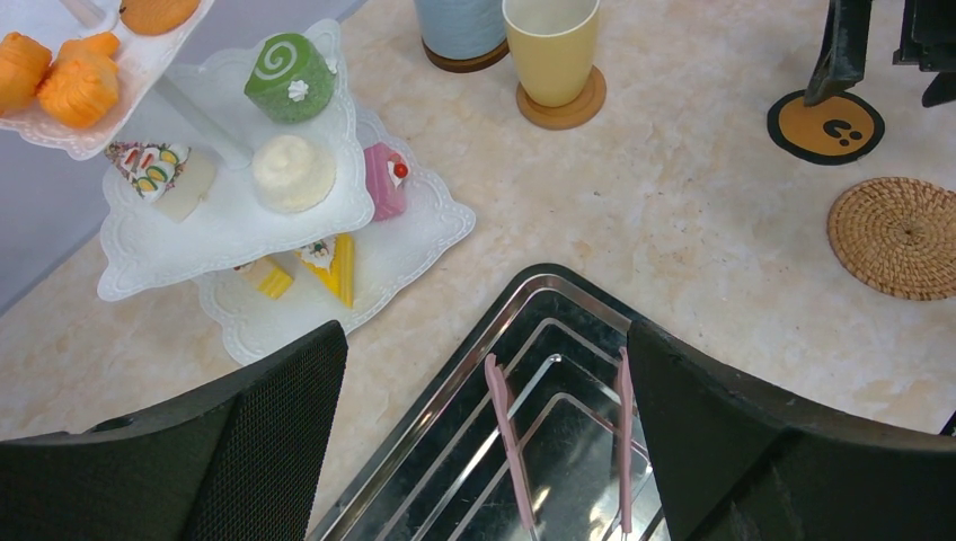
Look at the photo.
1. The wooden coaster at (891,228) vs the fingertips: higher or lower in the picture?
higher
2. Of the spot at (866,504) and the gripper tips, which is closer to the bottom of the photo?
the spot at (866,504)
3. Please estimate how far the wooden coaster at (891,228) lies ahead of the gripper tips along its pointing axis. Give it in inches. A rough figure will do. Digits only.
8
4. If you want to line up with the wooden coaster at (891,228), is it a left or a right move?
right
